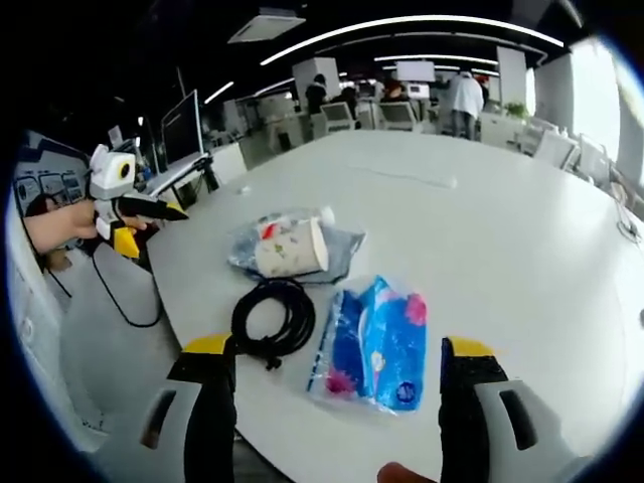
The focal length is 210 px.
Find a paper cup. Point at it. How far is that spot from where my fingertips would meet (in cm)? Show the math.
Where the fingertips would meet: at (352, 332), depth ≈ 12.8 cm
Paper cup: at (296, 252), depth ≈ 24.2 cm
Ahead = object depth - fingertip depth = 24.2 - 12.8 = 11.4 cm
Right of the fingertips ≈ -5.5 cm
Down from the fingertips ≈ -4.8 cm
Distance = √(ahead² + right² + down²) = √(11.4² + (-5.5)² + (-4.8)²) = 13.5 cm
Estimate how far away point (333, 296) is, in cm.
26.0
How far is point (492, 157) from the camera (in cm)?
57.7
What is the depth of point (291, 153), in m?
0.890
